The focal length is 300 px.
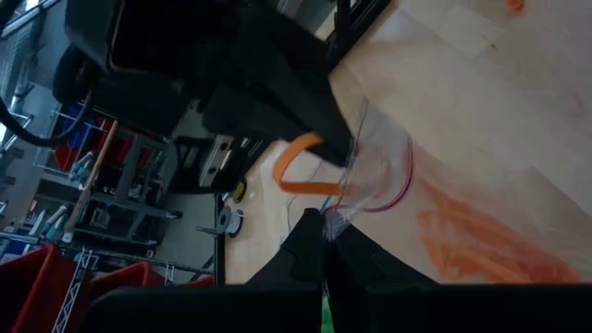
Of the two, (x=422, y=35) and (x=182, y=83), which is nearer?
(x=182, y=83)

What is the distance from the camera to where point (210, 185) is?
20.7 cm

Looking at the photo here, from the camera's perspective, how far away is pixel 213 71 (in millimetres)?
161

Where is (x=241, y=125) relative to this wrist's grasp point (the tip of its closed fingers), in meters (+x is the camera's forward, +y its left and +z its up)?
(0.052, 0.040, 0.043)

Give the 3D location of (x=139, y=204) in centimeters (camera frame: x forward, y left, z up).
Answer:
(327.3, 174.7, -39.2)

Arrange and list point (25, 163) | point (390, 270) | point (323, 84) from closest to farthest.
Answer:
1. point (390, 270)
2. point (323, 84)
3. point (25, 163)

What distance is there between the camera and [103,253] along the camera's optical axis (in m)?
1.191

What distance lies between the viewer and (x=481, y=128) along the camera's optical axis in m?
0.327

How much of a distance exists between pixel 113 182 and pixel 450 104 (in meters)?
3.934

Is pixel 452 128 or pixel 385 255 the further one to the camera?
pixel 452 128

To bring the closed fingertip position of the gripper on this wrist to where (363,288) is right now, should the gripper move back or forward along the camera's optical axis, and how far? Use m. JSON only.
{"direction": "back", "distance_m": 0.050}

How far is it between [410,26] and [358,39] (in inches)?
4.79

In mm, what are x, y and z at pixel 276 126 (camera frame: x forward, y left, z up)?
(150, 11, 22)

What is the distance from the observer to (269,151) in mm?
701

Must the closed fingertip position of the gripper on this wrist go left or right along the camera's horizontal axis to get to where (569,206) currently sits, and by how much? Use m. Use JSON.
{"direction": "right", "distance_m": 0.214}

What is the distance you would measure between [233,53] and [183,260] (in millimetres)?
3020

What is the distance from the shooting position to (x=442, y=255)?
1.016 ft

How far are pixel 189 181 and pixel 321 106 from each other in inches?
4.33

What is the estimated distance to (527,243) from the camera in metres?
0.258

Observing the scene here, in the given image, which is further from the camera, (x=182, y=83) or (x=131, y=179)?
(x=131, y=179)

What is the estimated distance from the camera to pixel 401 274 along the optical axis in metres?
0.062

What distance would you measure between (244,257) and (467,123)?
0.474 metres

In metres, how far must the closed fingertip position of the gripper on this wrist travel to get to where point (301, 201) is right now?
0.430

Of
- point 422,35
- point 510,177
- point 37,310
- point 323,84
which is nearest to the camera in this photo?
point 323,84

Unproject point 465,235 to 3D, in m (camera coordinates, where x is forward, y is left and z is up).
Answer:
(0.300, -0.169, -0.067)

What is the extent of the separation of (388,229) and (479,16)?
0.298m

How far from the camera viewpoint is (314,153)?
0.471 ft
